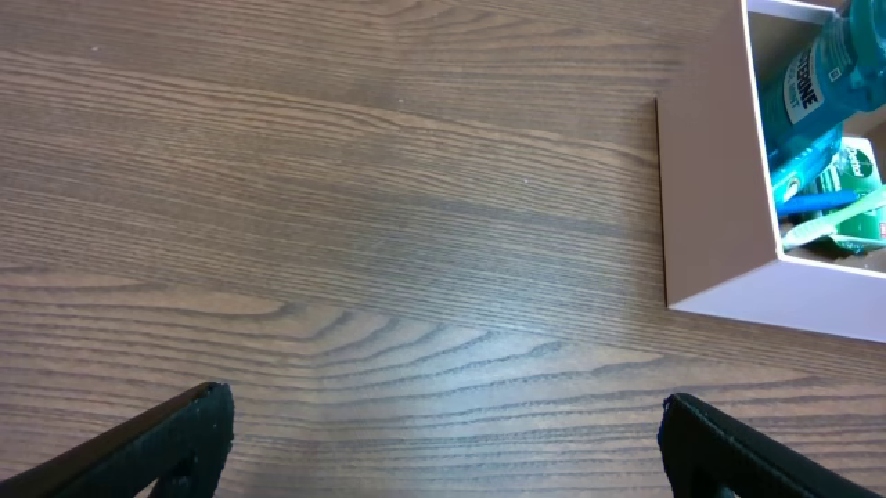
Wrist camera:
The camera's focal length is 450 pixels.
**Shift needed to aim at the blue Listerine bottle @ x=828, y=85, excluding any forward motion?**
right: 22.5 centimeters, then up: 4.4 centimeters

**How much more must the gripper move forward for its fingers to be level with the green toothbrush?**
about 21.9 centimeters

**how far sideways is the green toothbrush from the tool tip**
right: 26.6 centimeters

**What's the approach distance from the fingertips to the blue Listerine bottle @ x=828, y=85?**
about 20.6 centimeters

